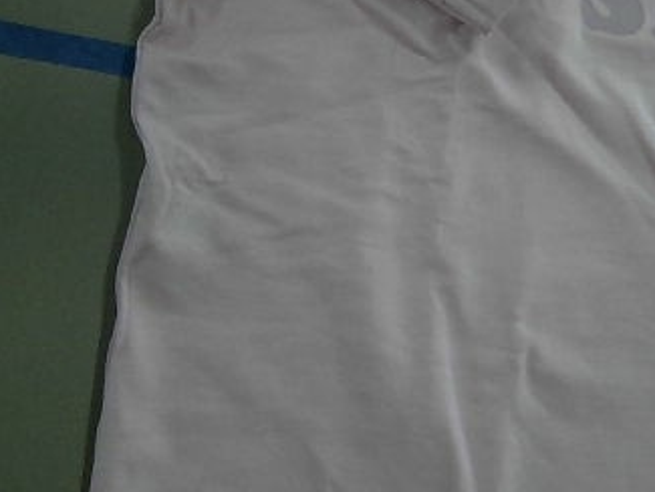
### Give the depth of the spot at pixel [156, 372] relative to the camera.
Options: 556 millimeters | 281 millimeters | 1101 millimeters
281 millimeters

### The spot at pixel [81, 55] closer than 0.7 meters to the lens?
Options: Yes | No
Yes

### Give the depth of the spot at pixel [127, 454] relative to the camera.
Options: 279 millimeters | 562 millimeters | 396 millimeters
279 millimeters

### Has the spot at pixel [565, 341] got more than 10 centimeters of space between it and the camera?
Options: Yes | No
Yes

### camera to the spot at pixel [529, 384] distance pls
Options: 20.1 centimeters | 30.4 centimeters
30.4 centimeters

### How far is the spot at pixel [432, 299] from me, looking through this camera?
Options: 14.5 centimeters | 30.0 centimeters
30.0 centimeters

